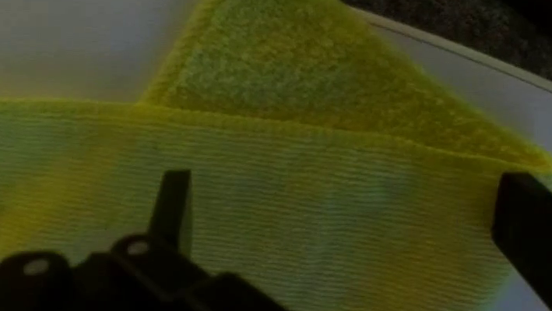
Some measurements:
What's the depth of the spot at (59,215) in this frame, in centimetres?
18.0

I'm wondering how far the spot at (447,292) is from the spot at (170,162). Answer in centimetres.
9.4

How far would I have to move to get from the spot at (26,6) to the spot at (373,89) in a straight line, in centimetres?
10.8

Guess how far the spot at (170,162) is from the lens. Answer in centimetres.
17.4

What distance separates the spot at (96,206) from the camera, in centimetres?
17.9

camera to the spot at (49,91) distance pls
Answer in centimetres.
17.4

